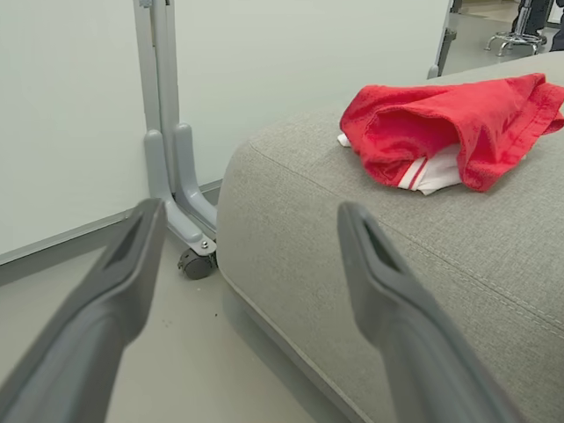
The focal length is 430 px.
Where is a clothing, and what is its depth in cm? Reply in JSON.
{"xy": [403, 124], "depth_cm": 42.9}
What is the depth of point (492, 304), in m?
0.345
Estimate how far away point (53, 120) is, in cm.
72.9
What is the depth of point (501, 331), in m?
0.335
